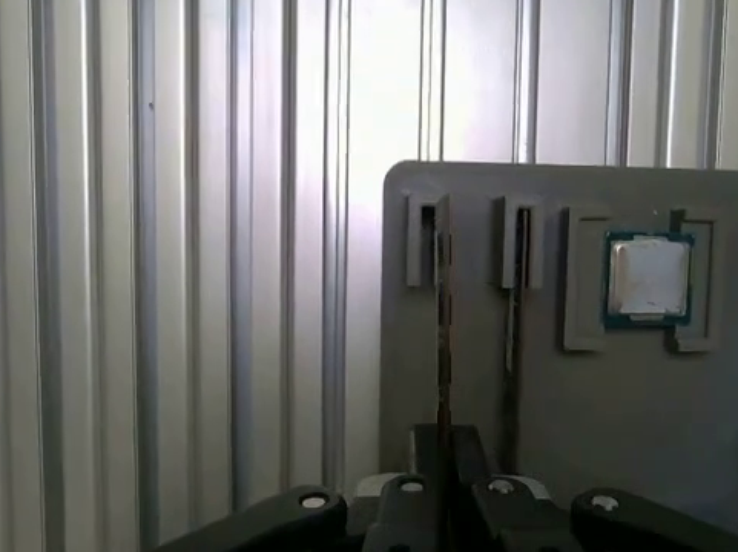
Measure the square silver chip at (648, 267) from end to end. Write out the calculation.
Real size: about 3.3 cm
Edge pixels: (647, 319), (650, 237)
Size in pixels = sqrt((650 - 647)^2 + (319 - 237)^2) = 82 px
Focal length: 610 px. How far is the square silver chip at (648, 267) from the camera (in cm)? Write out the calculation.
Depth = focal length * real size / size in pixels = 610 * 3.3 / 82 = 24.5 cm
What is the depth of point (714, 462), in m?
0.26
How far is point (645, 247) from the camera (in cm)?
23.6
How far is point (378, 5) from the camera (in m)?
0.24
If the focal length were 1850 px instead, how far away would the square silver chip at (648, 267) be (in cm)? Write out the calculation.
Depth = focal length * real size / size in pixels = 1850 * 3.3 / 82 = 74.5 cm
